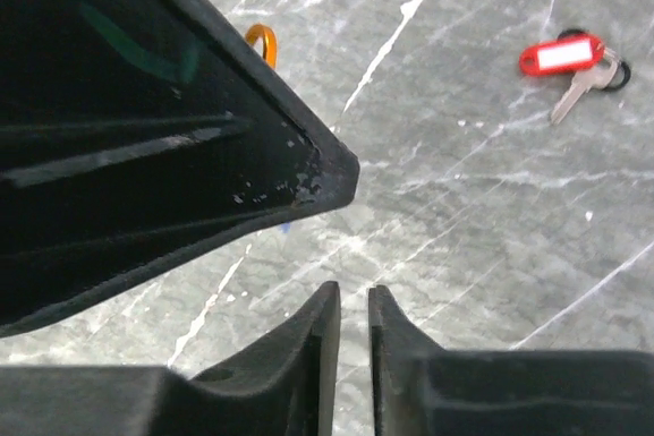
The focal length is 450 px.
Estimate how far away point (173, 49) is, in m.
0.067
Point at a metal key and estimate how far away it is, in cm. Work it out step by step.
Position in the image: (595, 77)
Opposite edges: (552, 110), (618, 58)
Apparent size = √((618 − 552)² + (110 − 58)²) = 84 px
Actual size ≈ 5.0 cm
Depth = focal length × actual size ÷ apparent size = 450 × 5.0 ÷ 84 = 26.8 cm
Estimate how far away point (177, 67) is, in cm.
6.9
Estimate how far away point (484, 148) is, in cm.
27.2
